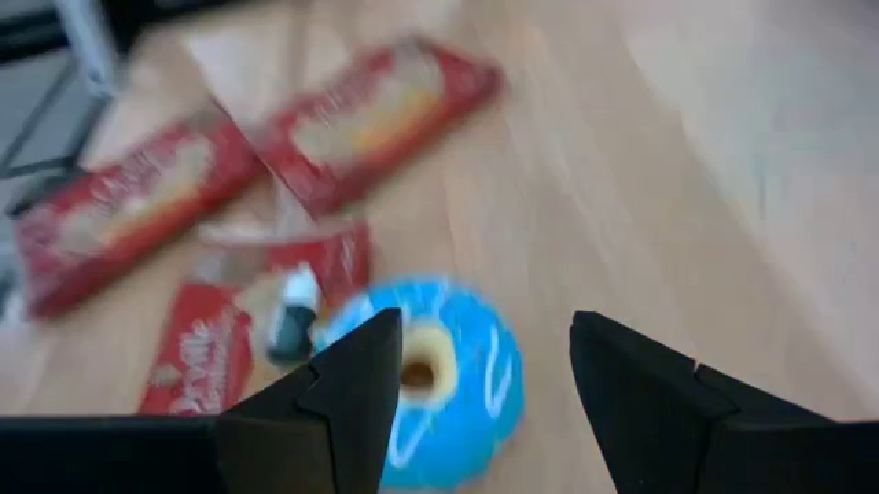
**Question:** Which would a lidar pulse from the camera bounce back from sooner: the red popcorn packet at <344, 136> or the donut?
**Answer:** The donut

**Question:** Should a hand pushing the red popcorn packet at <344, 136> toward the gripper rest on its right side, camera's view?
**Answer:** No

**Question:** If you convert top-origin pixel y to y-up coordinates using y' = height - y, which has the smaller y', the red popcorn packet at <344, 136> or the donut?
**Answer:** The donut

